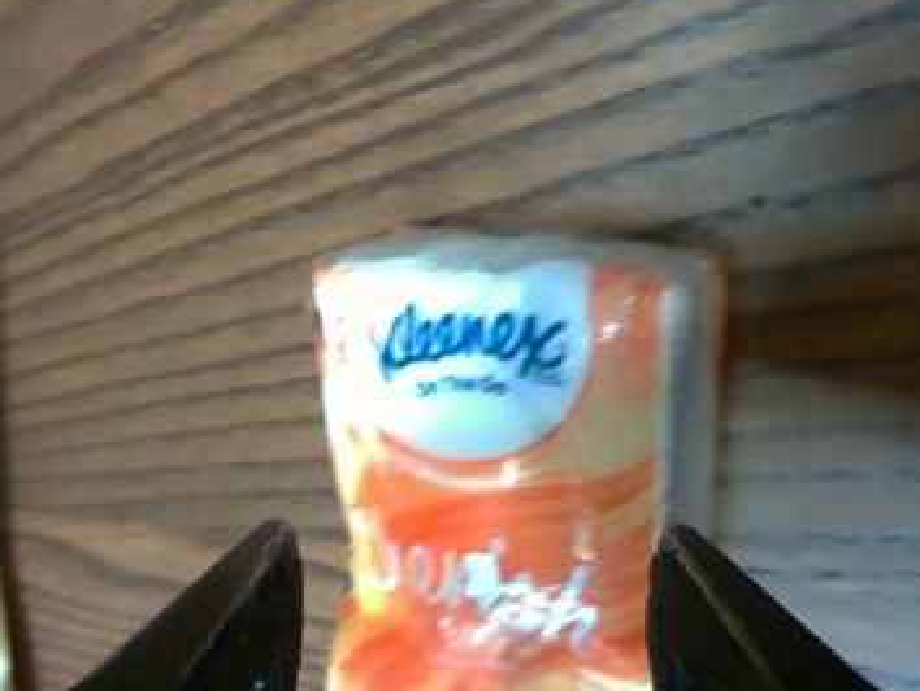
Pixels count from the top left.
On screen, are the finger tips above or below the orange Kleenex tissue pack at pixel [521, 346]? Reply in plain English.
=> The finger tips appear below the orange Kleenex tissue pack at pixel [521, 346] in the camera image.
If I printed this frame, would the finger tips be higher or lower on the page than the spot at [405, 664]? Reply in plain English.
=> The finger tips are higher in the frame.
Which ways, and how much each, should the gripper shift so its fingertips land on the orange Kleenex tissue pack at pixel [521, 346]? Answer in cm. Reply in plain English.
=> In gripper coordinates, the offset from the fingertips to the orange Kleenex tissue pack at pixel [521, 346] is 0.6 cm right, 1.9 cm up and 1.7 cm forward.
